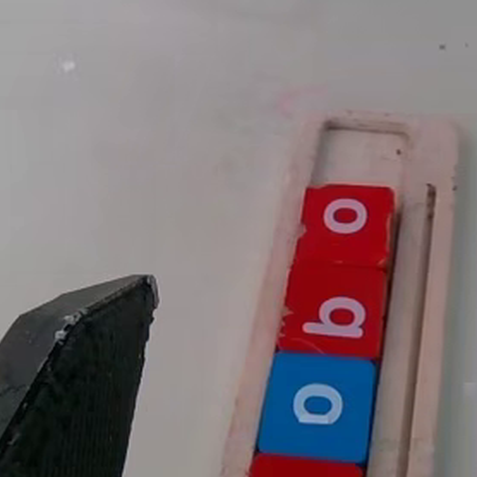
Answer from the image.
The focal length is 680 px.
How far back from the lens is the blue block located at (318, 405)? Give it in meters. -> About 0.196 meters.
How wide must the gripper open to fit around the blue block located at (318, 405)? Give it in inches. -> About 1.2 inches.
